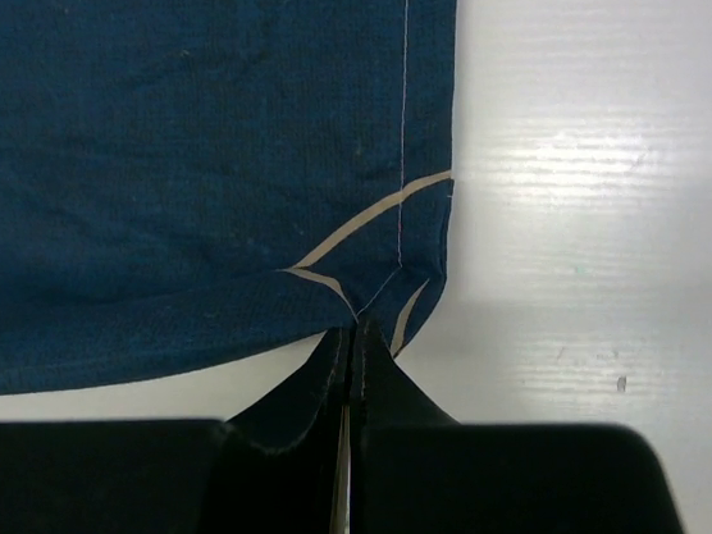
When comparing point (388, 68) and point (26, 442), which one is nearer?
point (26, 442)

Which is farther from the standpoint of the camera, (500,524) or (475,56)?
(475,56)

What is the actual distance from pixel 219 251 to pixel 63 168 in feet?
0.249

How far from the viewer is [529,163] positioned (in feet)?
0.587

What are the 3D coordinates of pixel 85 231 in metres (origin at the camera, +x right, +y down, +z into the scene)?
(-0.111, -0.015, 0.210)

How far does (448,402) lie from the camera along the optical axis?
0.636ft

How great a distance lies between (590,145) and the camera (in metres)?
0.175

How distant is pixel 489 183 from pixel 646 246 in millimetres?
59

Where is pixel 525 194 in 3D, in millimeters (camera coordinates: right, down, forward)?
(61, -26, 180)

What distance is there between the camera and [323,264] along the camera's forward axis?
193 mm

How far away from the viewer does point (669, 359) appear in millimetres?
178

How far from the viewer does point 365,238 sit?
0.619ft

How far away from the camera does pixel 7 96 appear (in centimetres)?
21.2

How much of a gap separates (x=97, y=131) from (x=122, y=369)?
0.096m

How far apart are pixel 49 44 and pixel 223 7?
75 mm

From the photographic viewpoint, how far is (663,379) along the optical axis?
0.586 feet

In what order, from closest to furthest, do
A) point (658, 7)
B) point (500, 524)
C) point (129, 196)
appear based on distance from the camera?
point (500, 524)
point (658, 7)
point (129, 196)

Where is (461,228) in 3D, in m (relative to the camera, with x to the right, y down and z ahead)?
(0.039, -0.014, 0.186)

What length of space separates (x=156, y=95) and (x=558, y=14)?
5.99 inches

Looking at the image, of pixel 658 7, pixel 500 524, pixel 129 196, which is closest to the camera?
pixel 500 524

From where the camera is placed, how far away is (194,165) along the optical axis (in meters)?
0.199

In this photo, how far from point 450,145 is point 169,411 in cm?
16.0

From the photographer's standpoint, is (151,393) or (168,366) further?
(151,393)
